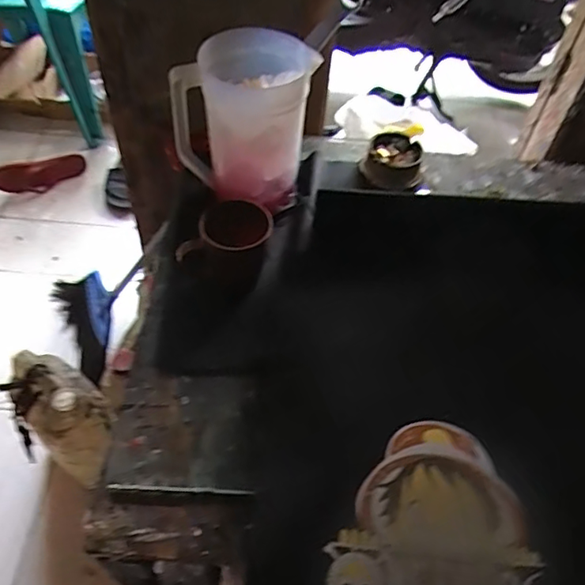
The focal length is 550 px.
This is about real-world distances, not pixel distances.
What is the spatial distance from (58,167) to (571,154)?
4.594 feet

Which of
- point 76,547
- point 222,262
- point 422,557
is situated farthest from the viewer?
point 76,547

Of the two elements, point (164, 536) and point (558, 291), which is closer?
point (164, 536)

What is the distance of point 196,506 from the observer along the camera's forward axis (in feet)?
1.808

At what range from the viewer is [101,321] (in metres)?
1.325

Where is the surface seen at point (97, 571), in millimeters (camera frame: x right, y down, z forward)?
(-371, 531, 1055)

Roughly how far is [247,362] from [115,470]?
0.183m

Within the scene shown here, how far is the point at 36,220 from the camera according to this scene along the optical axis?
1635 mm

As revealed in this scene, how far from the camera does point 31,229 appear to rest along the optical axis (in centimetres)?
161.5

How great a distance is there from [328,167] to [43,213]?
1123 mm

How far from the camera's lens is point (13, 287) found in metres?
1.483

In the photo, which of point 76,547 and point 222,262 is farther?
point 76,547

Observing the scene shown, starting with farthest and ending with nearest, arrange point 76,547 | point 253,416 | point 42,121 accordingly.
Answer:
1. point 42,121
2. point 76,547
3. point 253,416

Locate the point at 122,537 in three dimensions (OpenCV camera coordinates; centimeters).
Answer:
(-16.2, 23.2, 52.6)

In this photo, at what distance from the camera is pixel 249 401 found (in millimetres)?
613

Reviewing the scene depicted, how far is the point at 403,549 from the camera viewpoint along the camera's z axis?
50.2cm

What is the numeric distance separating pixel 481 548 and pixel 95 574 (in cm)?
83.3

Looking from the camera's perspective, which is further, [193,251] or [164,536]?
[193,251]

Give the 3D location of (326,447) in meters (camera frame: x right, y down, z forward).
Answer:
(0.034, 0.159, 0.568)

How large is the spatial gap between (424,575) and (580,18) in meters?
0.885

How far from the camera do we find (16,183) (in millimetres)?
1641

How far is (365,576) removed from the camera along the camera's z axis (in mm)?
489

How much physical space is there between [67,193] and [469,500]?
1585 millimetres
